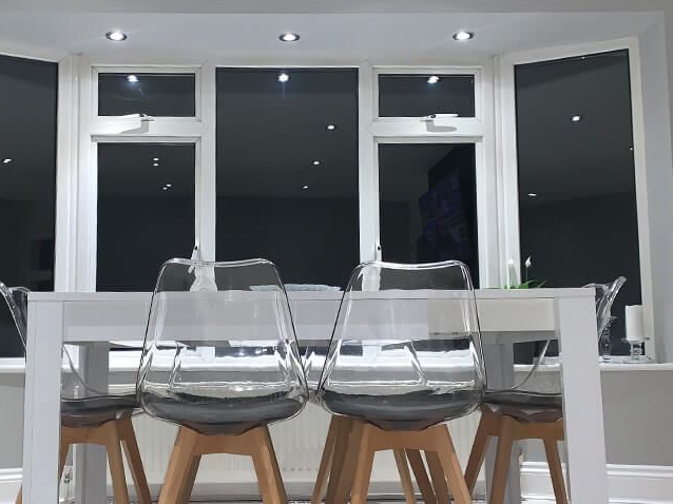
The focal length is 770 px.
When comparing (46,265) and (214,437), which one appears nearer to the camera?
(214,437)

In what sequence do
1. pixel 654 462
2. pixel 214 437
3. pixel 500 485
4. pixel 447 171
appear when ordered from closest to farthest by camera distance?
pixel 214 437 → pixel 500 485 → pixel 654 462 → pixel 447 171

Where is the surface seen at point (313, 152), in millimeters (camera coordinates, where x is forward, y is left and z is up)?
(3922, 117, 499)

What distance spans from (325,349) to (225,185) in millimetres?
1349

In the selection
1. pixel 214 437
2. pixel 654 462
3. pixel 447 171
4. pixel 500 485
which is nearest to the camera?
pixel 214 437

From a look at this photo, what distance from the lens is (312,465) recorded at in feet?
11.0

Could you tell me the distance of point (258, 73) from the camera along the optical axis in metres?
3.96

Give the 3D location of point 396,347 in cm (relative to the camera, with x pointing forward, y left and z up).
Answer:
(200, -15, -25)

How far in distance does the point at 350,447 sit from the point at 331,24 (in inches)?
83.4

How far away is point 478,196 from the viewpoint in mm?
3943

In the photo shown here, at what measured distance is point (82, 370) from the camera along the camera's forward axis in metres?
2.67

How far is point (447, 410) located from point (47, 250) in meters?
2.39

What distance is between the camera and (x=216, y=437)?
1.88 m

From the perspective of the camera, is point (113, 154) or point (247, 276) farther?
point (113, 154)

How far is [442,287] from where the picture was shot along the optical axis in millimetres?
2115

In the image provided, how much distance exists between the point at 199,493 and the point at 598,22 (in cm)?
274

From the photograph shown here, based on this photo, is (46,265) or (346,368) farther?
(46,265)

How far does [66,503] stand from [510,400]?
1.99 meters

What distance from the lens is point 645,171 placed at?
148 inches

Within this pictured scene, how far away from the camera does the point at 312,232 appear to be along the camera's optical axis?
3.86 m

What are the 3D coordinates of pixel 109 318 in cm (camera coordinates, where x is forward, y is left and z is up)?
(198, 59, -17)

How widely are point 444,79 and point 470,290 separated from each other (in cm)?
220

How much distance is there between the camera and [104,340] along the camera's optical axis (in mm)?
1961
